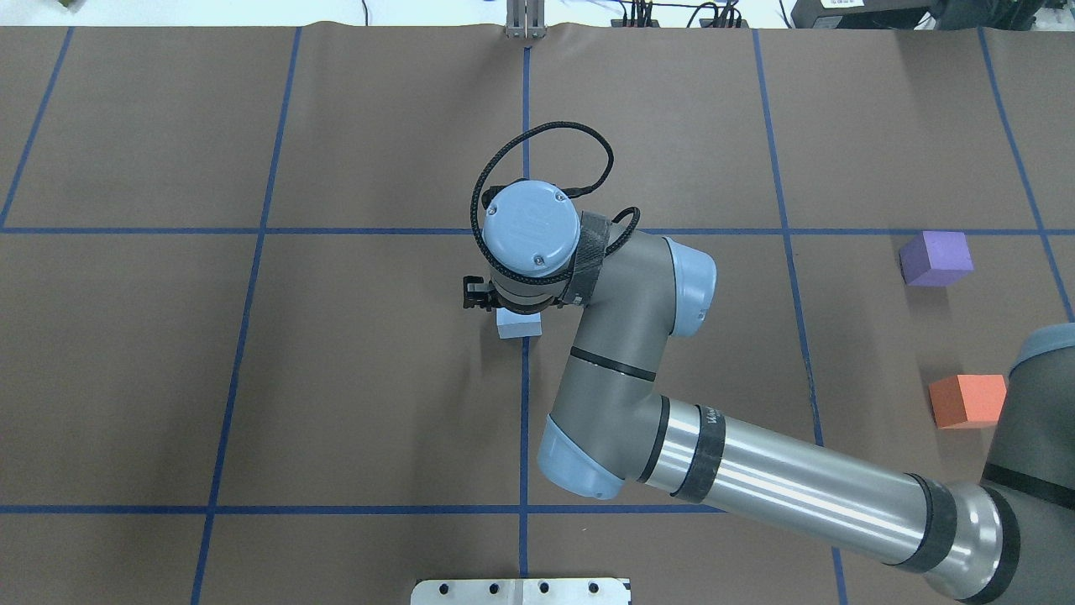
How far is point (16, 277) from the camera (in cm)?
85.6
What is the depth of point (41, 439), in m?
0.77
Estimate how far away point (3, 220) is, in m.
0.89
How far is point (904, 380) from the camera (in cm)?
82.4
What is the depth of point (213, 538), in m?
0.74
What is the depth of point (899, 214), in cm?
91.8
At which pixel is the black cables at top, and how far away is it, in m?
(635, 14), 1.125 m
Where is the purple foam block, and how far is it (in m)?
(939, 259), 0.822 m
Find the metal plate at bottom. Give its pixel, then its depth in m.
(423, 591), 0.709 m
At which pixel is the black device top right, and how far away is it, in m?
(807, 14), 1.150 m
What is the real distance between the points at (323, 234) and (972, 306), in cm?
96.9
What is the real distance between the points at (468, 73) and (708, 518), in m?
0.79
